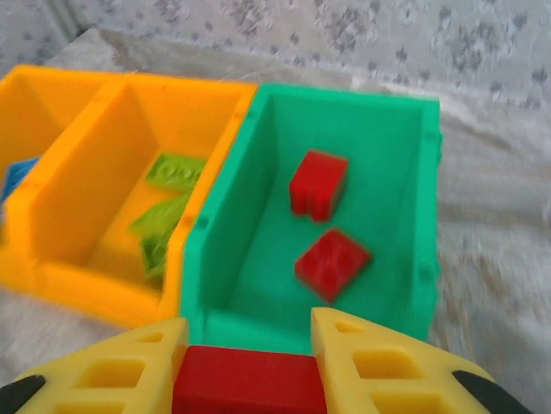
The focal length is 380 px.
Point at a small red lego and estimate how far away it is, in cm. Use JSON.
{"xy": [332, 261], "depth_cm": 24.3}
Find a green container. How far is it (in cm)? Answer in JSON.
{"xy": [245, 300], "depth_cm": 25.6}
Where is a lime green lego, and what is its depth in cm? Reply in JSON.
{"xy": [173, 171], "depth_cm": 32.5}
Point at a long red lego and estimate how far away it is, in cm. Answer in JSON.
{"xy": [231, 385], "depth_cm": 7.2}
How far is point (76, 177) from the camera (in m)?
0.271
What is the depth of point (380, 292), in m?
0.241
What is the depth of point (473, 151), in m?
0.306
